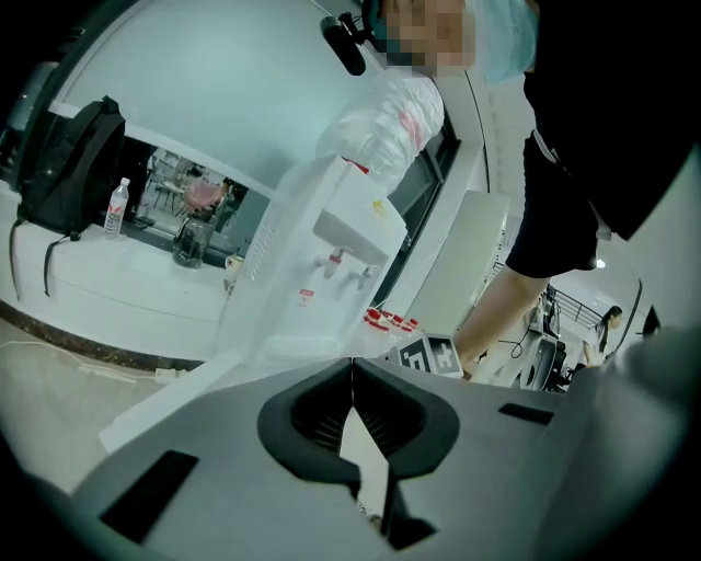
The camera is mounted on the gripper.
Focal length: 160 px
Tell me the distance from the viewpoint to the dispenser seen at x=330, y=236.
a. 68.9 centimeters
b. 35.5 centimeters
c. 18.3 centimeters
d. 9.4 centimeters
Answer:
b
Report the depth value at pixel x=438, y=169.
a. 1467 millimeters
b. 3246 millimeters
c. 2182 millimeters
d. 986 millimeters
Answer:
a
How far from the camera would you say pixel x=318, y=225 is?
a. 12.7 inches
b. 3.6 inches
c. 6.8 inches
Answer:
a
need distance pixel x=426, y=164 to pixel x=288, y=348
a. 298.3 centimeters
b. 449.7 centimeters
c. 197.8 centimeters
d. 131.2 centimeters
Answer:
c
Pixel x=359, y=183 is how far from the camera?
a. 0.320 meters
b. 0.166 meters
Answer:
a
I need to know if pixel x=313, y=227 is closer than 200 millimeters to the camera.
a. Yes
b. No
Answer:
b
